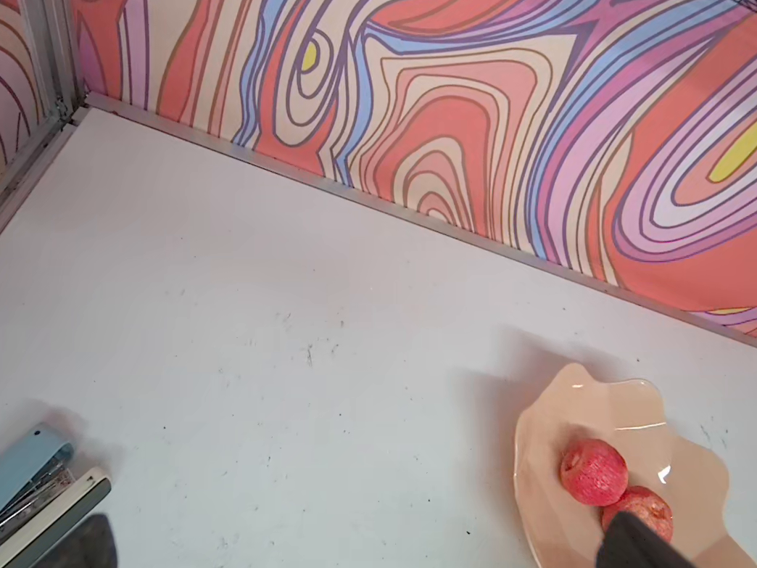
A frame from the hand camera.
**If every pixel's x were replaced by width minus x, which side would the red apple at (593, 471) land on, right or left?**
left

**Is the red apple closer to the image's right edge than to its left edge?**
yes

